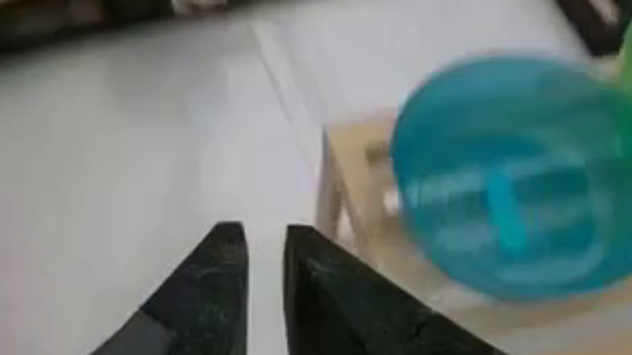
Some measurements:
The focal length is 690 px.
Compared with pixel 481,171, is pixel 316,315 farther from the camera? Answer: No.
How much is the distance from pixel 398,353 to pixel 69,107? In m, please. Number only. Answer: 0.561
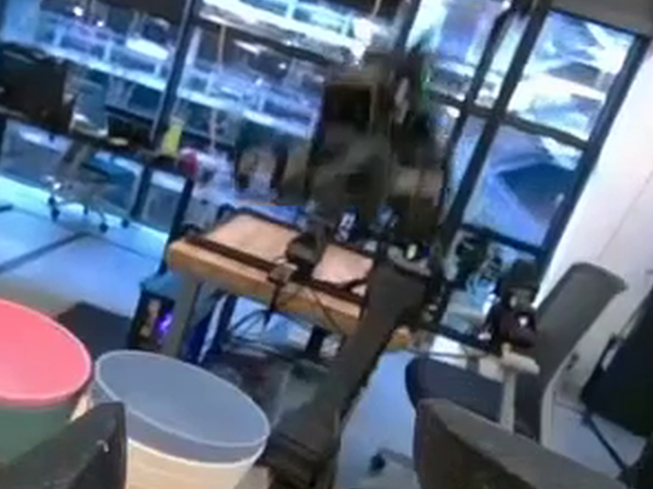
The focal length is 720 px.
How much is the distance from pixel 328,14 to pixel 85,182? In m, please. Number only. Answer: 2.064
